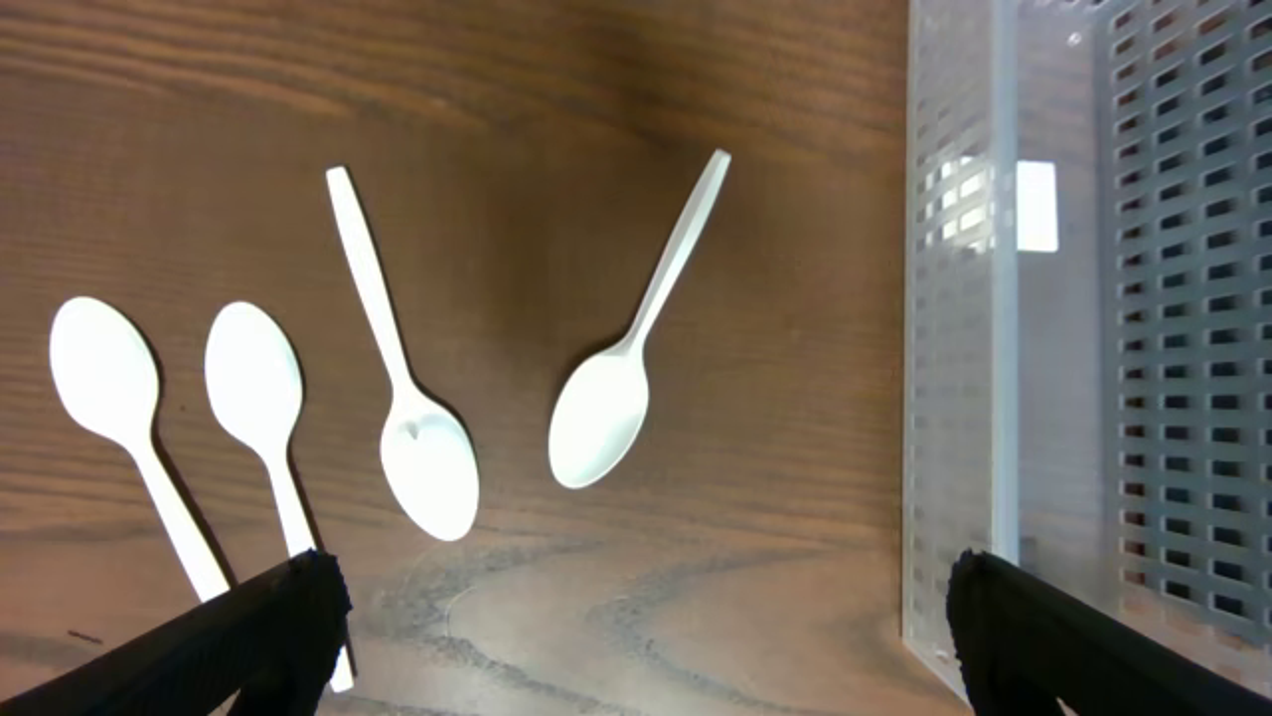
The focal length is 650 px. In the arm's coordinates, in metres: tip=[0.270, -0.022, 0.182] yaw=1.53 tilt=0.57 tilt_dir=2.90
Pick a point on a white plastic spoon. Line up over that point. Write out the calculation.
White plastic spoon: at (100, 355)
Where the gripper would land: (583, 476)
Error right in the image ≈ -0.203 m
Error up in the image ≈ 0.049 m
Image right, in the arm's axes = (cos(yaw), sin(yaw)) = (cos(1.53), sin(1.53)) = (0.041, 0.999)
Image up, in the arm's axes = (-sin(yaw), cos(yaw)) = (-0.999, 0.041)
Move = error right * image right + error up * image up = -0.203 * (0.041, 0.999) + 0.049 * (-0.999, 0.041) = (-0.057, -0.201) m
Target = tip + move = (0.270, -0.022) + (-0.057, -0.201) = (0.213, -0.223) m
Distance to move = sqrt((-0.057)^2 + (-0.201)^2) = 0.209 m
Lined up before moving (within 0.02 m)? 0.209 >= 0.02, so no
